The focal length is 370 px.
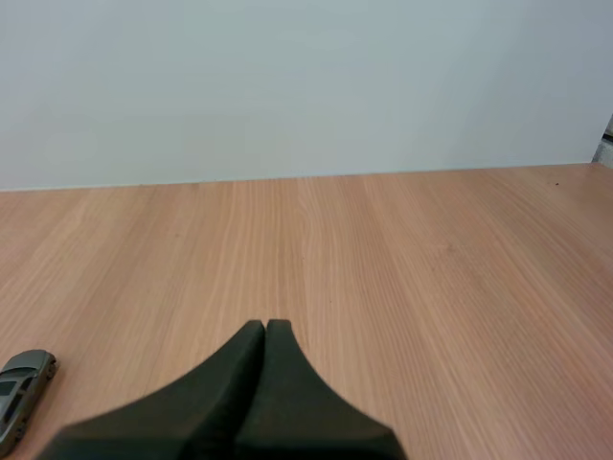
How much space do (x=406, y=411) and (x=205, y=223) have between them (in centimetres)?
27.5

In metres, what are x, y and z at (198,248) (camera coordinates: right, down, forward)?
(-0.109, 0.015, 0.367)

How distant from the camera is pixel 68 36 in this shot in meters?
0.382

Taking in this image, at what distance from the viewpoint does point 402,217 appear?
40.6cm

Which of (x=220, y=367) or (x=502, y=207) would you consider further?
(x=502, y=207)

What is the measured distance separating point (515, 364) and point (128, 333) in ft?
0.919

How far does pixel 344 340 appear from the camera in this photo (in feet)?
0.889

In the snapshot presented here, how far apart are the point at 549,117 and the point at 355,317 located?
390 mm

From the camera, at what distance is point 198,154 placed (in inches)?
18.37

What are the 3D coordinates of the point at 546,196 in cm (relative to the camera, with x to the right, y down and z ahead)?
(28.2, -4.4, 43.7)

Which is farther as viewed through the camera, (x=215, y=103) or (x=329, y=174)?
(x=329, y=174)

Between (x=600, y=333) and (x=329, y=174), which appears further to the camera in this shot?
(x=329, y=174)

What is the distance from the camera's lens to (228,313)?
0.295 metres

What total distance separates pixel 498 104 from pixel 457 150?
0.234ft

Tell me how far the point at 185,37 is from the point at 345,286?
0.309m

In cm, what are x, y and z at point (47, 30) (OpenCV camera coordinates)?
(-26.8, -20.9, 37.8)

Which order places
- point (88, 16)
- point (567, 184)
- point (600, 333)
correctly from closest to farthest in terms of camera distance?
point (600, 333) → point (88, 16) → point (567, 184)

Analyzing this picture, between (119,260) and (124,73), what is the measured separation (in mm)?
210

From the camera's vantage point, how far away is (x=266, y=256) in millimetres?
354

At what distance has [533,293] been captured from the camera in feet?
1.006

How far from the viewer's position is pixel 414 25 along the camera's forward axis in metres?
0.398

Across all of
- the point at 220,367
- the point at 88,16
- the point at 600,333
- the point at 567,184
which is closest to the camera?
the point at 220,367

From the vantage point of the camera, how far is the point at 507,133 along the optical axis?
0.479 meters
